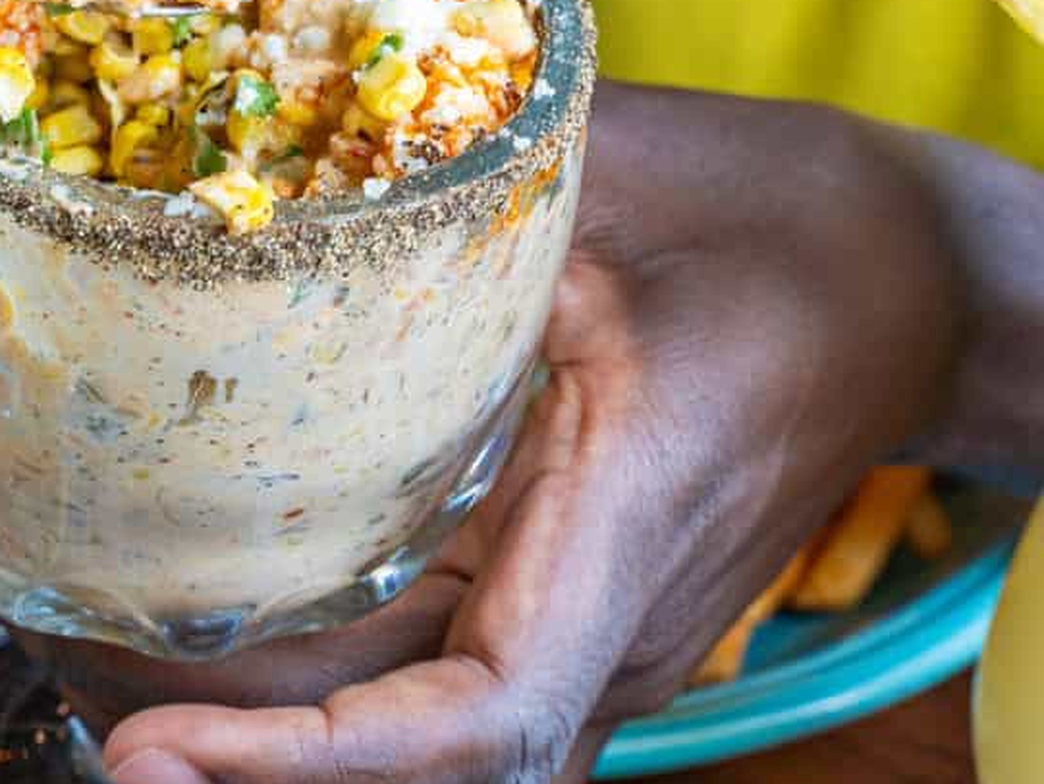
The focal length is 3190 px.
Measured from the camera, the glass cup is 0.439 meters away.
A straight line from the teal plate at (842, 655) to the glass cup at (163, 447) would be 0.177 meters long.
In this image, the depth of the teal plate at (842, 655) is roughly 0.563 meters.
